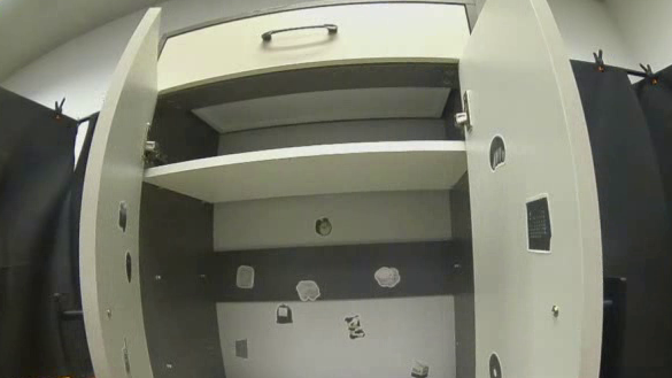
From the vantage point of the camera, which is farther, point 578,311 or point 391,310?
point 391,310

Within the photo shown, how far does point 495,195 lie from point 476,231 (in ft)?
0.228

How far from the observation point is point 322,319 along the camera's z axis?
50.5 cm

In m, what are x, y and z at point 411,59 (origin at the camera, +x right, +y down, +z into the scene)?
(0.070, -0.158, 0.359)

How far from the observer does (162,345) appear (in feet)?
1.207

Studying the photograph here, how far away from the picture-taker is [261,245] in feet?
1.766

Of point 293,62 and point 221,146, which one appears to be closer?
point 293,62

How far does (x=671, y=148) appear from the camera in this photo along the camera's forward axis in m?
0.537

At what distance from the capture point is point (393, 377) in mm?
475

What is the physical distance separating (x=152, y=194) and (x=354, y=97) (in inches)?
11.14

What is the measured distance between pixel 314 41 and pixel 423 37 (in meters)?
0.113

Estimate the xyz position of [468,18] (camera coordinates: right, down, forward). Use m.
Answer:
(0.133, -0.231, 0.363)

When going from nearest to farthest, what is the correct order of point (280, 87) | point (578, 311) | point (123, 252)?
1. point (578, 311)
2. point (123, 252)
3. point (280, 87)

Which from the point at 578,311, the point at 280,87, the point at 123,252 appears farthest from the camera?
the point at 280,87

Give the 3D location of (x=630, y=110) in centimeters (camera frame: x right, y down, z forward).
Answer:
(60.1, -24.1, 59.2)

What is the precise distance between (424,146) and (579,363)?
0.276 m

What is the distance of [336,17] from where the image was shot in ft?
1.249

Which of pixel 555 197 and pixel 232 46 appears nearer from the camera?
pixel 555 197

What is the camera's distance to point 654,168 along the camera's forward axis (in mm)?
555

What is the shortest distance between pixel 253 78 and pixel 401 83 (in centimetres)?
17.1

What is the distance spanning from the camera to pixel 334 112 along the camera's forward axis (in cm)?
52.0

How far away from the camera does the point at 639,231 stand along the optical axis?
0.524m

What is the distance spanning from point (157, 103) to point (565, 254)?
0.448 meters
